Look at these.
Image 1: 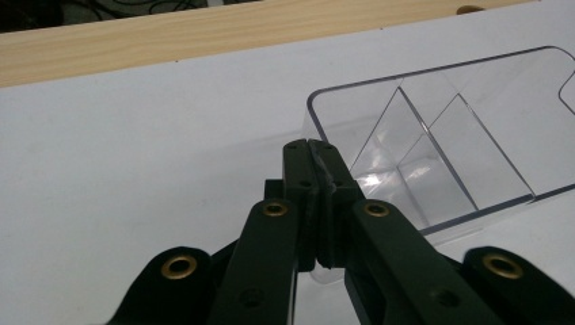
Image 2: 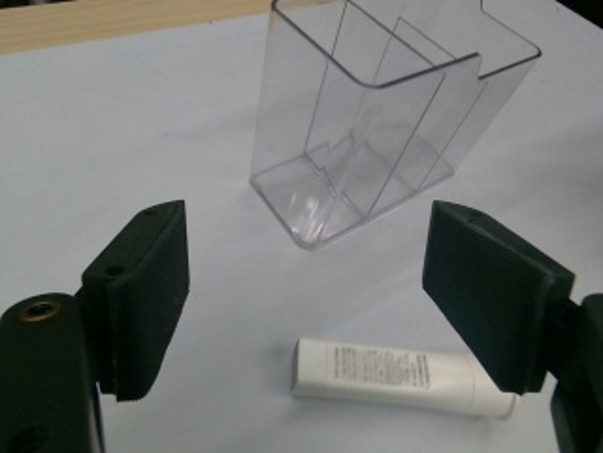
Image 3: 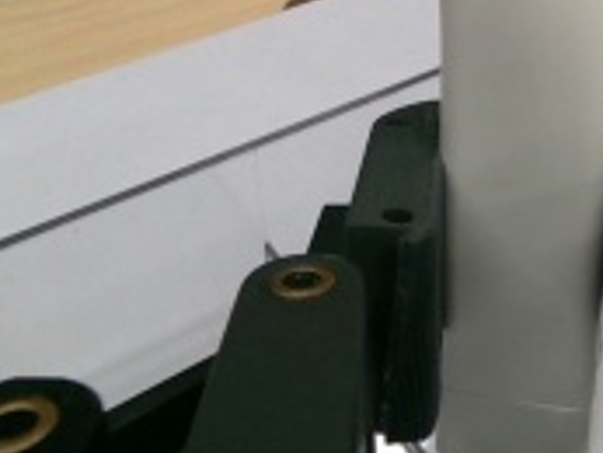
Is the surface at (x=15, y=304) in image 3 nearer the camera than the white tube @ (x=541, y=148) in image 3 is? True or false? false
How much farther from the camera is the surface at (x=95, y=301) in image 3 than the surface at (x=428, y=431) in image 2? 48 millimeters
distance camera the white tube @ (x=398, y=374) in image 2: 168 millimeters
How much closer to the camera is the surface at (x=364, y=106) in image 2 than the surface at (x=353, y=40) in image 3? 130 millimeters
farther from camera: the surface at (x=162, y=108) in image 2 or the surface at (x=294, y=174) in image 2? the surface at (x=162, y=108) in image 2
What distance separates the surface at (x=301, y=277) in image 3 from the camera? 78 millimeters
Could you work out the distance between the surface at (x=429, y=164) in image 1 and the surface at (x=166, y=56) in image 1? 249 millimeters
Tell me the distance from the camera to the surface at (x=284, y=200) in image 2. 226 millimeters
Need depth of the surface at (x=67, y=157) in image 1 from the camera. 206 millimeters
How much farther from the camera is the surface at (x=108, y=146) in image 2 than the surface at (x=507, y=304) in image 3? 139 millimeters
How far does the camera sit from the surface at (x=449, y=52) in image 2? 236 millimeters
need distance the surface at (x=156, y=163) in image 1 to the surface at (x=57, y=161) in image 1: 68 millimeters
